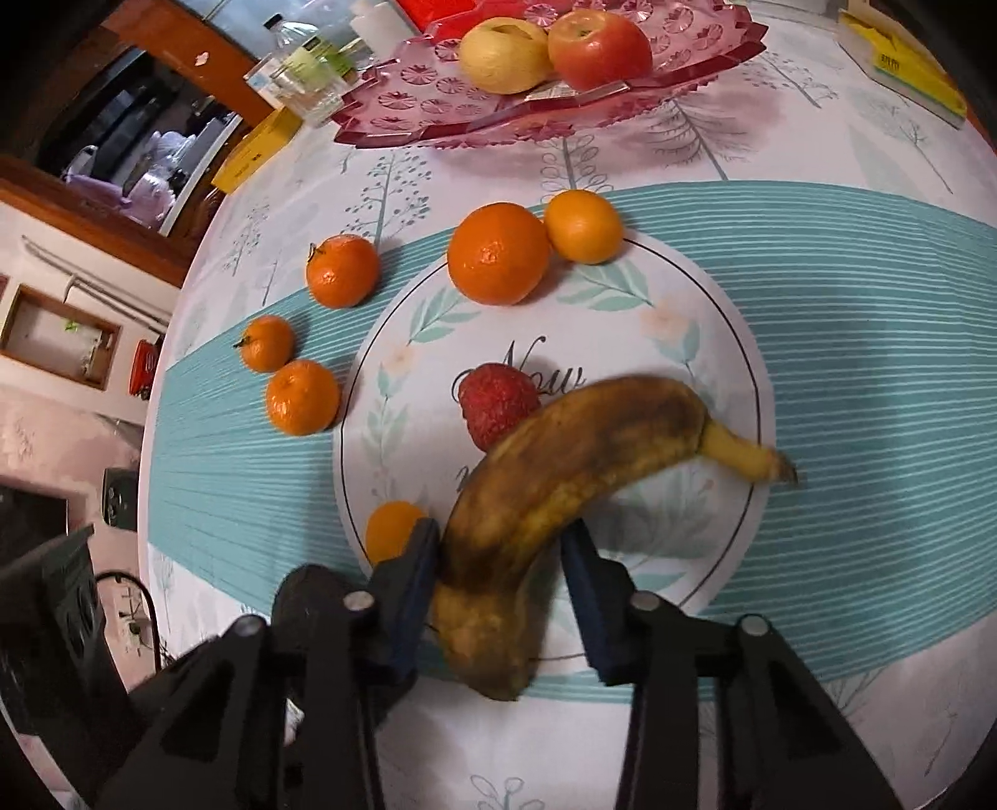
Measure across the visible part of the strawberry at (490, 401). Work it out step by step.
True size ≈ 2.7 cm
Endpoints: (466, 422), (524, 373)
Apparent size = √((524 − 466)² + (422 − 373)²) = 76 px
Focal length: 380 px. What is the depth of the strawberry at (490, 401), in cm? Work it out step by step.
Distance = focal length × true size / apparent size = 380 × 2.7 / 76 = 13.5 cm
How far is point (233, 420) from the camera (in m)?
0.248
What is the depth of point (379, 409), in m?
0.185
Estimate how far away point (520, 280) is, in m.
0.142
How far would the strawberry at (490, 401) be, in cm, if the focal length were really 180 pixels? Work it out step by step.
Distance = focal length × true size / apparent size = 180 × 2.7 / 76 = 6.4 cm
